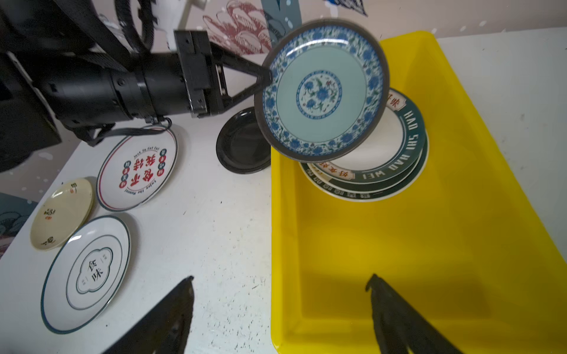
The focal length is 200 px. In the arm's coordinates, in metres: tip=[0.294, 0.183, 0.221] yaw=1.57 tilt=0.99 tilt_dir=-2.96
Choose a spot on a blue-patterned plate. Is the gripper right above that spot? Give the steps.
Blue-patterned plate: pixel (319, 107)
Going straight down, the gripper lands at: (321, 287)
Offset right in the image ≈ 0.028 m
Offset up in the image ≈ 0.176 m
Image right, in the arm's axes = (cos(yaw), sin(yaw)) = (cos(1.57), sin(1.57)) = (0.001, 1.000)
Image up, in the arm's axes = (-sin(yaw), cos(yaw)) = (-1.000, 0.001)
Move = offset right × image right + offset up × image up = 0.028 × (0.001, 1.000) + 0.176 × (-1.000, 0.001) = (-0.176, 0.028) m
Target = tip + move = (0.294, 0.183) + (-0.176, 0.028) = (0.118, 0.211) m
Length of the move = √((-0.176)² + 0.028²) = 0.178 m
Lined up (within 0.02 m)? 0.178 ≥ 0.02, so no
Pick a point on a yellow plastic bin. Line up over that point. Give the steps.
Yellow plastic bin: pixel (455, 241)
Going straight down, the gripper lands at: (321, 287)
Offset right in the image ≈ 0.176 m
Offset up in the image ≈ 0.048 m
Image right, in the arm's axes = (cos(yaw), sin(yaw)) = (cos(1.57), sin(1.57)) = (0.001, 1.000)
Image up, in the arm's axes = (-sin(yaw), cos(yaw)) = (-1.000, 0.001)
Move = offset right × image right + offset up × image up = 0.176 × (0.001, 1.000) + 0.048 × (-1.000, 0.001) = (-0.048, 0.176) m
Target = tip + move = (0.294, 0.183) + (-0.048, 0.176) = (0.246, 0.359) m
Length of the move = √((-0.048)² + 0.176²) = 0.182 m
Lined up already (within 0.02 m)? 0.182 ≥ 0.02, so no
